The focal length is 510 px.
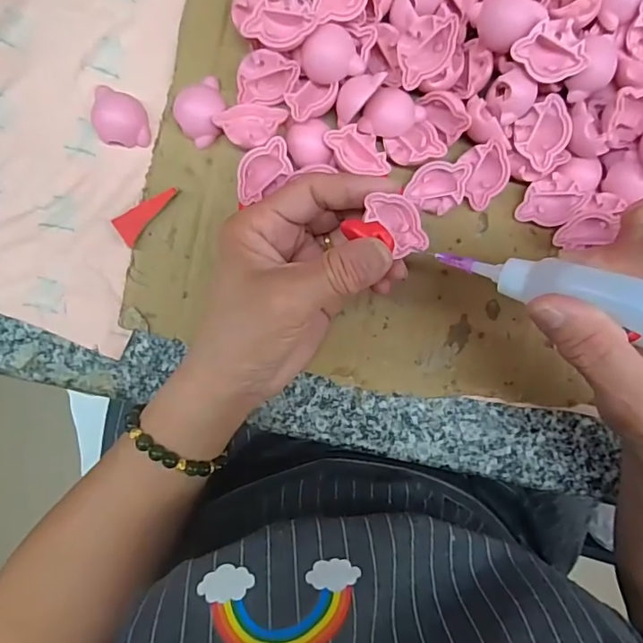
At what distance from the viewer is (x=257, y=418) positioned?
0.301 metres

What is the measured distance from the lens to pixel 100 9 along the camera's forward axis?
282 mm

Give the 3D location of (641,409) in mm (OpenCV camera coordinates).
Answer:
(117, 32, 187)

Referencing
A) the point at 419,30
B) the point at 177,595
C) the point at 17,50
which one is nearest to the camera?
the point at 177,595

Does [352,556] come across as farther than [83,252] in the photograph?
No

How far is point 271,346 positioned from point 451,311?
0.416ft

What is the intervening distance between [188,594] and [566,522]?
35.8cm

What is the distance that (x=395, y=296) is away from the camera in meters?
0.301

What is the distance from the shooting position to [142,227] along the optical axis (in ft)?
0.922

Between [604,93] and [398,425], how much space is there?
0.217m

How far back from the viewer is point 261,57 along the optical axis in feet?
0.859

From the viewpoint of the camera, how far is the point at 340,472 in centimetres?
35.5

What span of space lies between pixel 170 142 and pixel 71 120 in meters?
0.056

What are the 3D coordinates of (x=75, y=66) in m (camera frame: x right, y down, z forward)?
(-0.134, -0.139, 0.281)

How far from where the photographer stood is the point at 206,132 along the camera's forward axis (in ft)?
0.899

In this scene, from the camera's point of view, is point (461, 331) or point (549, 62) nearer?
point (549, 62)

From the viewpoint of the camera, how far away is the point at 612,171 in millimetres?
292

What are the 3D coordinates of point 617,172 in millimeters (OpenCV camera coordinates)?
(167, -84, 290)

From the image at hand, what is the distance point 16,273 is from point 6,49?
121 millimetres

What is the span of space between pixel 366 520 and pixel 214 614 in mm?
80

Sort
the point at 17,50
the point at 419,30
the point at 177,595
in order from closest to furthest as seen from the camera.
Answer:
the point at 177,595, the point at 419,30, the point at 17,50

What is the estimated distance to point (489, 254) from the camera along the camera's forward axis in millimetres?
306
